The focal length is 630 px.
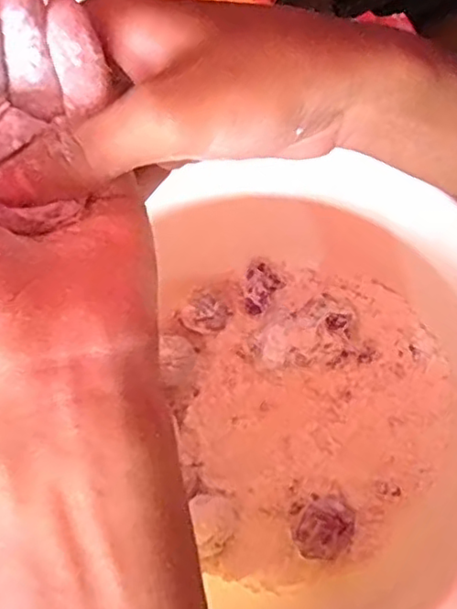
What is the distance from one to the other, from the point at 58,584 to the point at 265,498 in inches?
7.19

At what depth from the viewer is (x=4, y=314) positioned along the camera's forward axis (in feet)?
0.56

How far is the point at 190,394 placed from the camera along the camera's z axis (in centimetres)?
38.0

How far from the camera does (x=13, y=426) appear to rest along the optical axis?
0.570 ft

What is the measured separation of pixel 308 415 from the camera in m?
0.36

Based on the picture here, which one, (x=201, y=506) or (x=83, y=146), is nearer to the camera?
(x=83, y=146)

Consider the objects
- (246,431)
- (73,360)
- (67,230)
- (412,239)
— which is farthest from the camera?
(246,431)

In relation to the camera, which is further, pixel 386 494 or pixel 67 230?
pixel 386 494

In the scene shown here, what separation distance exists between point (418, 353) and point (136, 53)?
0.780 ft

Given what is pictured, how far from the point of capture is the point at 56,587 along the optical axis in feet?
0.60

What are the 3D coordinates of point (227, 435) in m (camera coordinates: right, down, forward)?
(0.002, 0.069, 0.370)

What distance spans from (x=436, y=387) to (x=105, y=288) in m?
0.23

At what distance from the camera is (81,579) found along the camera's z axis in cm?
18.5

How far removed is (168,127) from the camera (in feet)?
0.60

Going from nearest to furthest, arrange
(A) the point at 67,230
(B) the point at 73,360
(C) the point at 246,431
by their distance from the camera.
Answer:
(B) the point at 73,360, (A) the point at 67,230, (C) the point at 246,431

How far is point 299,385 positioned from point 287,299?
53mm

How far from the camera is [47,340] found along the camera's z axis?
0.17 meters

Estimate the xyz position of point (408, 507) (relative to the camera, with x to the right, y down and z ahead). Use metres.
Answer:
(0.093, 0.101, 0.331)

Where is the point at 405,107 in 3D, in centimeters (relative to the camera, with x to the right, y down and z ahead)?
(6.1, -6.9, 20.6)

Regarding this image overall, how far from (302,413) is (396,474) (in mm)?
60

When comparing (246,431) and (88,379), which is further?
(246,431)

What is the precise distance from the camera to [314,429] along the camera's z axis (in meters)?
0.36
